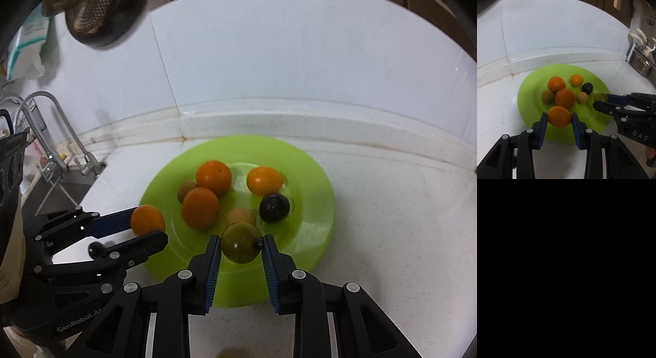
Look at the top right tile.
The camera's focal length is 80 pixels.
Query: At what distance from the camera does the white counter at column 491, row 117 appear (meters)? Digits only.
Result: 0.126
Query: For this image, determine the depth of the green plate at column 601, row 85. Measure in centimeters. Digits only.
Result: 21.9
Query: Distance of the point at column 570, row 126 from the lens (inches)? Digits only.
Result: 5.5
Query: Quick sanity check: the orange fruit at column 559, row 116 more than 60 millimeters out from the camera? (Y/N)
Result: Y
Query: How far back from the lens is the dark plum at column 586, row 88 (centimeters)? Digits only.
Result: 19.2
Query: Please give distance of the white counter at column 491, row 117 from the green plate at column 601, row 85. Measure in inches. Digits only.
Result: 11.4
